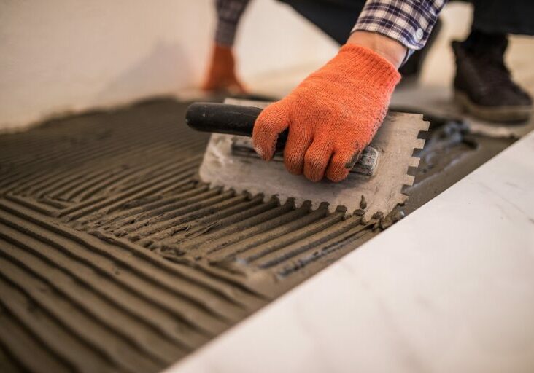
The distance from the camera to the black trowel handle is 0.583 meters.
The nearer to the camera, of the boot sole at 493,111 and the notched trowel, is the notched trowel.
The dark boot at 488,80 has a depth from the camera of 0.919 meters.
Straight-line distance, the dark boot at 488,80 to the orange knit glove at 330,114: 0.517 meters.
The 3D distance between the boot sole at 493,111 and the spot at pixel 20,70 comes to 0.875 meters.
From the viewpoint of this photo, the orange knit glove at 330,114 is 0.548 meters away.
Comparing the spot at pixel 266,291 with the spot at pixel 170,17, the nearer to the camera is the spot at pixel 266,291.
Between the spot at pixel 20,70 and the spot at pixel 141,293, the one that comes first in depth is the spot at pixel 141,293.
